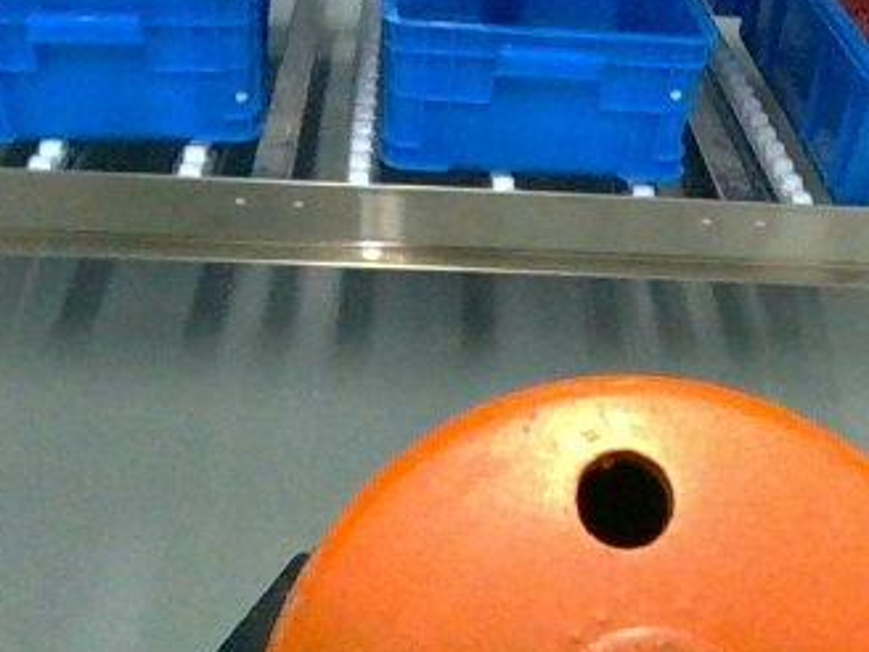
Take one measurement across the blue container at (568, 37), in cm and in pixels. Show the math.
Real size ≈ 31.7 cm
Edge pixels: (384, 28), (712, 44)
Size in the image = sqrt((712 - 384)^2 + (44 - 28)^2) = 328 px
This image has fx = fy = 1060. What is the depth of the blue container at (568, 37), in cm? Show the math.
Depth = focal length * real size / size in the image = 1060 * 31.7 / 328 = 102.4 cm
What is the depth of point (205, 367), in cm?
134.5
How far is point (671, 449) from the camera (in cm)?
7.8
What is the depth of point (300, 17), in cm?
132.8
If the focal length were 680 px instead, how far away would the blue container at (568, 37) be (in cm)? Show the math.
Depth = focal length * real size / size in the image = 680 * 31.7 / 328 = 65.7 cm
